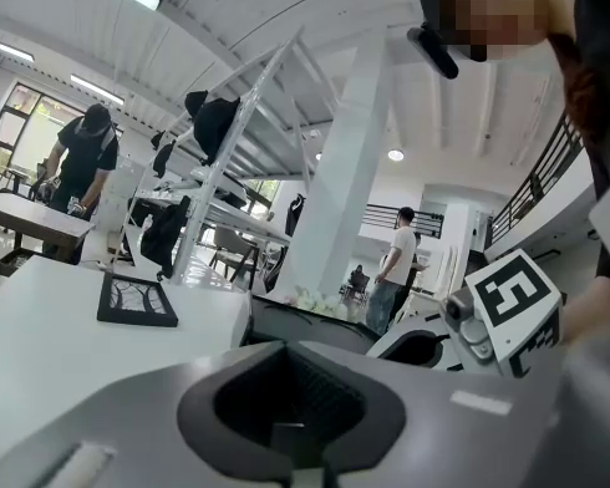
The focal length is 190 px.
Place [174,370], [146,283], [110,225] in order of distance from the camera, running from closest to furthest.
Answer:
[174,370] < [146,283] < [110,225]

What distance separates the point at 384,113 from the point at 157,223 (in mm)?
1268

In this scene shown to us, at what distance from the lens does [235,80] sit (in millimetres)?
888

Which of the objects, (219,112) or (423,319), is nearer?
(423,319)

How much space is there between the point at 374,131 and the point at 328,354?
1073 millimetres

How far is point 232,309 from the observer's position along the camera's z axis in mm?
391

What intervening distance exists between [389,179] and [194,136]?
22.776 feet

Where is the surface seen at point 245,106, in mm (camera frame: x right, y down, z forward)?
(-196, -485, 549)

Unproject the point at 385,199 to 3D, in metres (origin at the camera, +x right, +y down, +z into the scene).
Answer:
(2.795, -1.526, 6.242)

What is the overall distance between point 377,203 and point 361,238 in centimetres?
134.7

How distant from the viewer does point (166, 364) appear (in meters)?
0.152

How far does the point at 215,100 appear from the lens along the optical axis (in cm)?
50.7

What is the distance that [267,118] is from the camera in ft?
2.239

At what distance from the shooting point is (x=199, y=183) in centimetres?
87.0

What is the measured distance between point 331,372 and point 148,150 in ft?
17.894

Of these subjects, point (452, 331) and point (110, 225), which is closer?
point (452, 331)

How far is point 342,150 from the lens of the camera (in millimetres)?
844

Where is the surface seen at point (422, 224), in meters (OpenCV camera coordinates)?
(3.699, -0.604, 5.456)

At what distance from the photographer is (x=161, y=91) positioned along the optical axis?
2.107 meters

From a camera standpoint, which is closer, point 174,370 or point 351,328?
point 174,370

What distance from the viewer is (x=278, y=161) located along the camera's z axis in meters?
1.051

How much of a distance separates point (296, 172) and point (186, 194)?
72.6 cm

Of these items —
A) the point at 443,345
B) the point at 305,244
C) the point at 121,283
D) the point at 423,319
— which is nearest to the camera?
the point at 443,345
